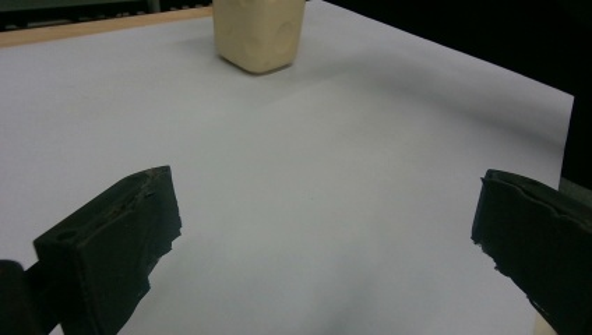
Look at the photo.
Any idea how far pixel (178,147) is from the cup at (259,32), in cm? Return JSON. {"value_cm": 15.4}
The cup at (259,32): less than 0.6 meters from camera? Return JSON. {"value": true}
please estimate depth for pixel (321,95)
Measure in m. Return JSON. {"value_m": 0.340}
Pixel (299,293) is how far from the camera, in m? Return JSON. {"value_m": 0.168}
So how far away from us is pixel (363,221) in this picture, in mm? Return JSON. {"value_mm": 213}
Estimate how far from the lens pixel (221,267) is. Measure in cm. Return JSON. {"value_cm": 17.2}
